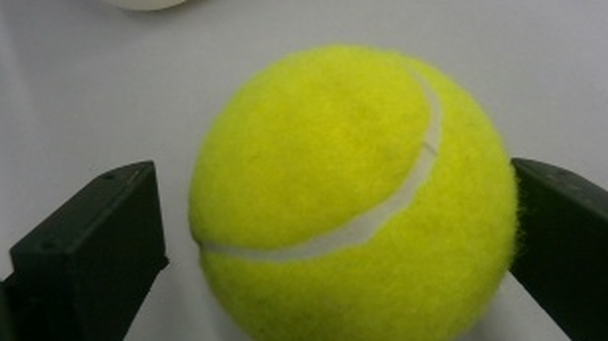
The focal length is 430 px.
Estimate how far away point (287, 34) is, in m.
0.150
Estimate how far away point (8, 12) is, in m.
0.165
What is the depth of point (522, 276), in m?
0.091
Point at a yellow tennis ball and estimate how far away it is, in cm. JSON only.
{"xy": [354, 202], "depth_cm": 6.7}
